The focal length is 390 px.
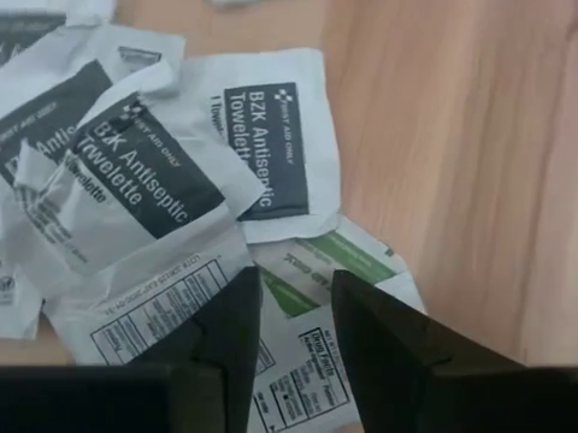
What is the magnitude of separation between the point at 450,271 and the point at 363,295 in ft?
0.086

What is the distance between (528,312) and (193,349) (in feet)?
0.284

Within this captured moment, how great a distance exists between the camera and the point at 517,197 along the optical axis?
104 millimetres

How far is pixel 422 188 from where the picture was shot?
0.329ft

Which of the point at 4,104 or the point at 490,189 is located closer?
the point at 4,104

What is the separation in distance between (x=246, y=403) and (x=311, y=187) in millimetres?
50

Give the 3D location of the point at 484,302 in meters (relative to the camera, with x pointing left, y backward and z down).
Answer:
(-0.049, -0.101, 0.022)

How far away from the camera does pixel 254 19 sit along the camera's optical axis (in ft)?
0.319

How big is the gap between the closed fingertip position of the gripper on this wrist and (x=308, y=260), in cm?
1.7

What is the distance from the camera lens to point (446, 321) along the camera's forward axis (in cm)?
10.0

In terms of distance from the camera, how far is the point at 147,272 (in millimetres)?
87

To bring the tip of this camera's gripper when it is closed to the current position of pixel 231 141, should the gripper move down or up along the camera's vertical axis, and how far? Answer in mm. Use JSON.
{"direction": "up", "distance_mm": 37}

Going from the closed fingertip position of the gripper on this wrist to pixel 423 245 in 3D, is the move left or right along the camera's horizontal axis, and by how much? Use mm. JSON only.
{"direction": "right", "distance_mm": 31}

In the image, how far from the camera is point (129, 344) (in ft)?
0.285

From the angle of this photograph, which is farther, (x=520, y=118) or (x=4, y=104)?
(x=520, y=118)

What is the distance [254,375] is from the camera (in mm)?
92

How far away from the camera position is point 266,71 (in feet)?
0.310

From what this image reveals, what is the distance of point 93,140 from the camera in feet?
0.273

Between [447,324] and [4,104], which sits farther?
[447,324]

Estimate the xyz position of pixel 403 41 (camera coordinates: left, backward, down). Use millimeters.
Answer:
(-29, -102, -45)

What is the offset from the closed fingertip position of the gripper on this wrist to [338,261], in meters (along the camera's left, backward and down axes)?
(-0.009, 0.014, -0.008)

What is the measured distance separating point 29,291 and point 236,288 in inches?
1.83

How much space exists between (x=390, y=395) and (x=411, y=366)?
0.011m

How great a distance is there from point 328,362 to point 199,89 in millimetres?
73

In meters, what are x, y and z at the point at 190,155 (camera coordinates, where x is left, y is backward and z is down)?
(0.023, -0.089, -0.014)
